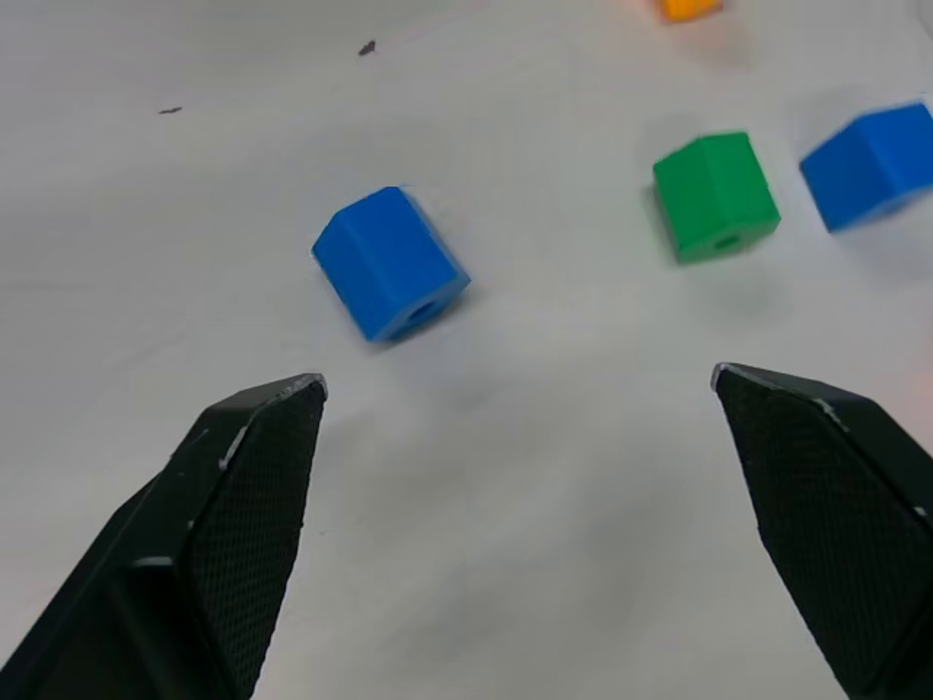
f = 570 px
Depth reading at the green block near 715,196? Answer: 0.160 m or so.
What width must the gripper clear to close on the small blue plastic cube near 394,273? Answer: Best guess: 0.029 m.
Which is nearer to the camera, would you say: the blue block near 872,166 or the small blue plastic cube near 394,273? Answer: Pretty sure it's the small blue plastic cube.
